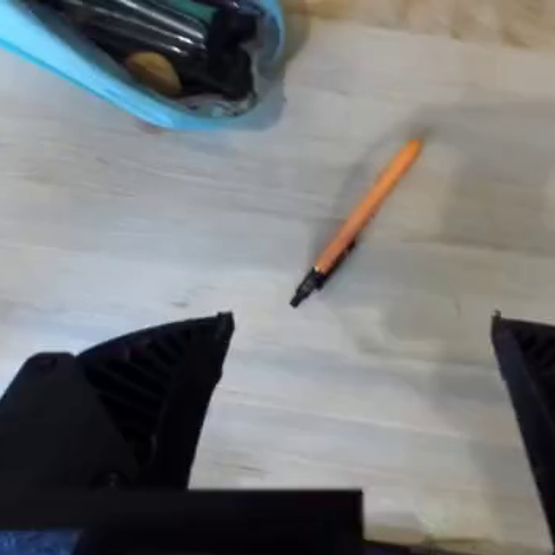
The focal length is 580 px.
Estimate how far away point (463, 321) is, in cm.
42.0
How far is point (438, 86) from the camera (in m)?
0.389
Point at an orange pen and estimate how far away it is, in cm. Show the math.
Pixel: (357, 221)
Endpoints: (297, 307), (416, 140)
Apparent span = sqrt((416 - 297)^2 + (307 - 140)^2) = 205 px
Real span ≈ 14.3 cm
Distance from the camera = focal length * real span / apparent span = 580 * 14.3 / 205 = 40.5 cm
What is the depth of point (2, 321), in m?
0.439
